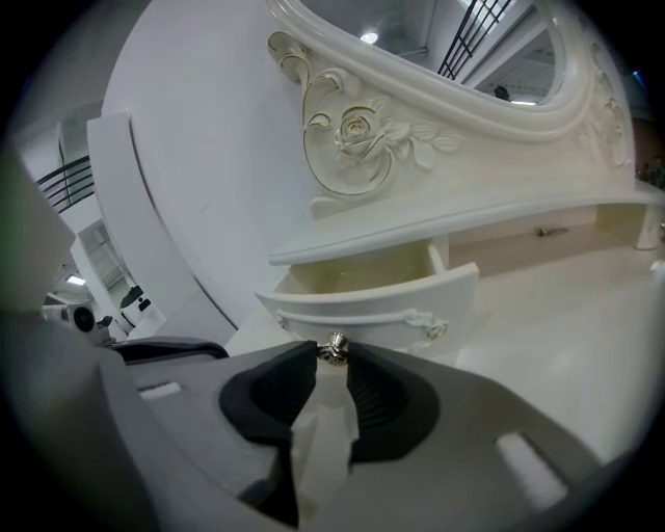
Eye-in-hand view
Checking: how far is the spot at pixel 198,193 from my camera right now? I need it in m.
0.355 m
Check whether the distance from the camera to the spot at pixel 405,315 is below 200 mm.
Yes
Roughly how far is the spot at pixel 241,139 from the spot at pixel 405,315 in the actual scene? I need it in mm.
405 mm
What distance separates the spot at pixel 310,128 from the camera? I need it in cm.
17.6 cm
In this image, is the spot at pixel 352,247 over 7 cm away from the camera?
Yes
